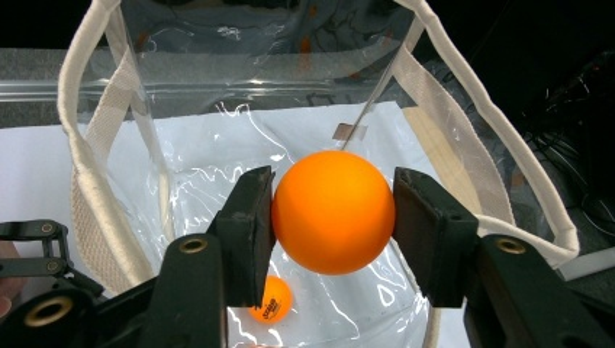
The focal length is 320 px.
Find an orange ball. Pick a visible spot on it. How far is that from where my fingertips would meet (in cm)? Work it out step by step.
Where the fingertips would meet: pixel (331, 191), depth ≈ 11.2 cm
Orange ball: pixel (276, 306), depth ≈ 26.5 cm
Forward = object depth − fingertip depth = 26.5 − 11.2 = 15.3 cm
Right of the fingertips ≈ -3.5 cm
Down from the fingertips ≈ 10.6 cm
Distance = √(forward² + right² + down²) = √(15.3² + (-3.5)² + 10.6²) = 18.9 cm
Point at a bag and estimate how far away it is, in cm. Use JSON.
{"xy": [247, 84], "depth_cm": 32.6}
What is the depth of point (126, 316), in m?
0.06
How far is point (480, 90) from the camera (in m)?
0.19
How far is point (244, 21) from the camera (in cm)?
26.1
